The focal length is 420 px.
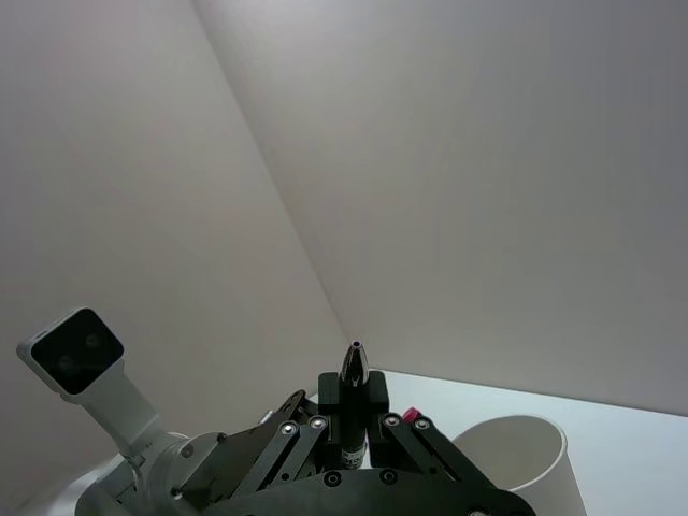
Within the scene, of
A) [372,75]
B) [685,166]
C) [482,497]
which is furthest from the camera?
[372,75]

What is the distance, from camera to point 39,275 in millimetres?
760

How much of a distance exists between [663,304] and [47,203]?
942 mm

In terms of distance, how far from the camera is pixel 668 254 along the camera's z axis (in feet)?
1.181

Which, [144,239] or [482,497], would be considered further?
[144,239]

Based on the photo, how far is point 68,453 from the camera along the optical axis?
72.9 cm

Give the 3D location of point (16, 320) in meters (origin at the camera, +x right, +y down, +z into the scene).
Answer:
(-0.572, 0.109, 0.737)

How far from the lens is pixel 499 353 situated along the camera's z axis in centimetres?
59.1

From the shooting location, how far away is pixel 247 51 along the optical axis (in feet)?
2.803

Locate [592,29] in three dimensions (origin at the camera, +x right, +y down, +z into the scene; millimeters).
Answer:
(204, -186, 340)

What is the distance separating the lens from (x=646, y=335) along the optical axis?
15.93 inches

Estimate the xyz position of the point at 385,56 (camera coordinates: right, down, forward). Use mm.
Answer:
(56, -261, 544)

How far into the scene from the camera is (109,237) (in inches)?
32.63

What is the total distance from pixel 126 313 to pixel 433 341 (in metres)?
0.591

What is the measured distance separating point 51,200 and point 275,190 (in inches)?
17.72

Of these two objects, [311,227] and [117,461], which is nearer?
[117,461]

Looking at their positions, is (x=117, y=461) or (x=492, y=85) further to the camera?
(x=492, y=85)

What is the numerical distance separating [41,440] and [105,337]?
0.624 meters

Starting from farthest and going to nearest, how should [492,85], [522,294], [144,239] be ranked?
[144,239], [522,294], [492,85]

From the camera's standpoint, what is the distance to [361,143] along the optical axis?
0.661 m

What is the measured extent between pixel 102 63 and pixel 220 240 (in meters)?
0.427

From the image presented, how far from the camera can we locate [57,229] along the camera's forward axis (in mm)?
784

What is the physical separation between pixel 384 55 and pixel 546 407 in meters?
0.490
